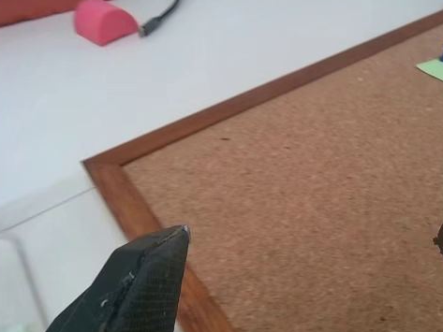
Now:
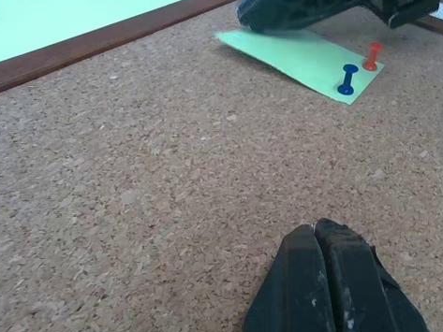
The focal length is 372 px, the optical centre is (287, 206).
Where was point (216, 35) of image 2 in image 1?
[416, 56]
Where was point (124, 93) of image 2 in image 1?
[367, 89]
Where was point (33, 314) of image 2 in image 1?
[348, 178]
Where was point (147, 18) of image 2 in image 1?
[373, 42]
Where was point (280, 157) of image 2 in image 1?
out of view
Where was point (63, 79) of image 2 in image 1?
[334, 79]
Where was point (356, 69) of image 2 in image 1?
out of view
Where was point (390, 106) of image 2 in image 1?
out of view
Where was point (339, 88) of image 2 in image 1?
out of view
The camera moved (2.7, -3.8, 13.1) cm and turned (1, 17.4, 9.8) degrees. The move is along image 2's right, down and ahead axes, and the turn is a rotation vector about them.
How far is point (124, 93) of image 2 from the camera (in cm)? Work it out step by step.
Same point in image 1: (367, 89)
Lens distortion: small
With the camera's turn undone = (367, 89) rotated by (-1, -17.4, -9.8) degrees = (233, 95)
Disparity in x = 233 - 124 = 109 px
Pixels from centre = 233 - 287 = -54 px
Depth = (focal length · move right - pixels from centre · move ahead) / disparity = (372 · 2.7 - (-54) · 13.1) / 109 = (1004.4 - (-707.4)) / 109 = 1711.8 / 109 = 15.7 cm
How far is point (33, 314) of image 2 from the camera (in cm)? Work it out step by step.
Same point in image 1: (348, 178)
Lens distortion: small
With the camera's turn undone = (348, 178) rotated by (-1, -17.4, -9.8) degrees = (230, 184)
Disparity in x = 230 - 33 = 197 px
Pixels from centre = 230 - 287 = -57 px
Depth = (focal length · move right - pixels from centre · move ahead) / disparity = (372 · 2.7 - (-57) · 13.1) / 197 = (1004.4 - (-746.7)) / 197 = 1751.1 / 197 = 8.9 cm
